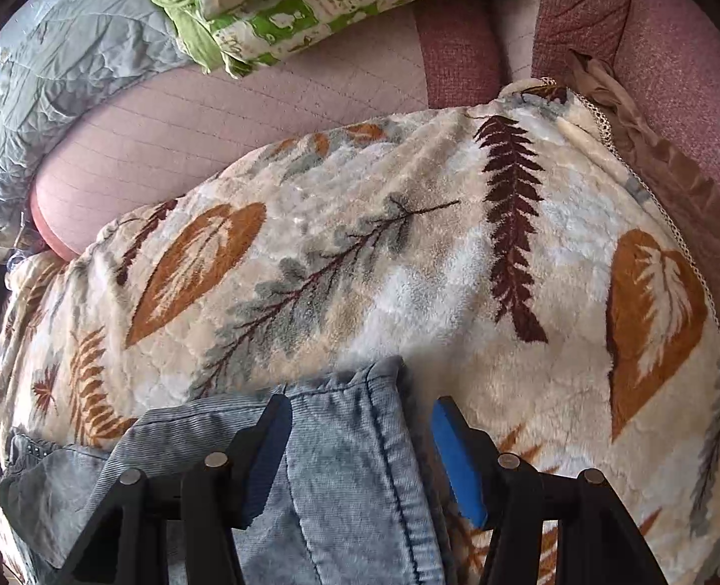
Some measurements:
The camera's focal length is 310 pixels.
Could you check if the spot at column 588, row 330 is closer to the camera than 70 mm? Answer: No
What is the true 3D distance from the spot at column 536, row 253 to the pants at column 353, row 467 (mm)? Answer: 167 mm
Tell me the distance from the camera to the pants at column 353, row 467. In mm, please. Answer: 125 mm
Could you estimate how far the spot at column 346, row 427 is from the camera (mm)? Answer: 132 mm
Which sits further from the lens, the spot at column 291, row 253 or the spot at column 321, row 404? Answer: The spot at column 291, row 253
The spot at column 141, row 427 or the spot at column 370, row 81: which one is farther away from the camera? Answer: The spot at column 370, row 81
